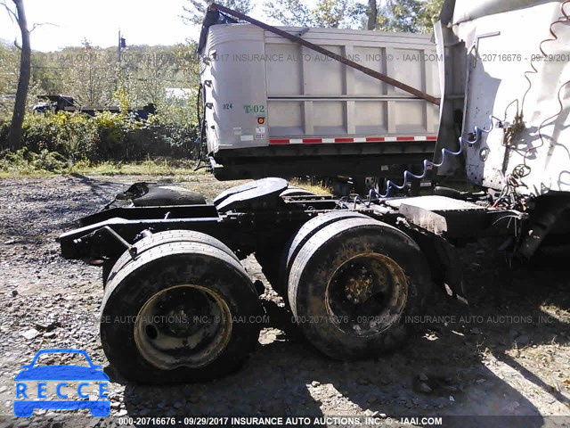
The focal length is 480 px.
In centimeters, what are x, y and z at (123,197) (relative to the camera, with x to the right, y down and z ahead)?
(-198, -20, 595)

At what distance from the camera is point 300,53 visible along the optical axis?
8219mm

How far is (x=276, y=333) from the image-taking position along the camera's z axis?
406 cm

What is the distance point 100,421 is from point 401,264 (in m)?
2.24

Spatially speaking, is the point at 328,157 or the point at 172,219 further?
the point at 328,157

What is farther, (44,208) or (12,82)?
(12,82)

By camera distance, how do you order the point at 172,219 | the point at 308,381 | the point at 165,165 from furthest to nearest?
the point at 165,165 → the point at 172,219 → the point at 308,381

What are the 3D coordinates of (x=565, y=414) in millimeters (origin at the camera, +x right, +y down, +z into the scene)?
(1726, 1228, 2979)

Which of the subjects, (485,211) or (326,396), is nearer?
(326,396)

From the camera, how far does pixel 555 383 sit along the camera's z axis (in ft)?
10.9

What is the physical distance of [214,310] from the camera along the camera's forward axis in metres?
3.32

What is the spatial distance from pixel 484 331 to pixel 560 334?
0.60 m

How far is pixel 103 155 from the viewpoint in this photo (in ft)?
67.9

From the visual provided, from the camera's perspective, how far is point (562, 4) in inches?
156

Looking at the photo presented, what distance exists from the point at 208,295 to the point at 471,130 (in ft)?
11.1

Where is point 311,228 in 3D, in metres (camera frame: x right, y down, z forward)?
(0.20, 0.11, 3.70)

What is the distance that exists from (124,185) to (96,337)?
411 inches

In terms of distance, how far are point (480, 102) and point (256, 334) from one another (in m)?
3.41

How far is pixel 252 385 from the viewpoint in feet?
10.6

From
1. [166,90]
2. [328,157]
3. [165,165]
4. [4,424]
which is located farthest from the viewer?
[166,90]

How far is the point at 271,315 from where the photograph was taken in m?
4.45

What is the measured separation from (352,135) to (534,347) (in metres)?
5.43

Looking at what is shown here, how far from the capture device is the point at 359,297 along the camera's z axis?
12.0 ft
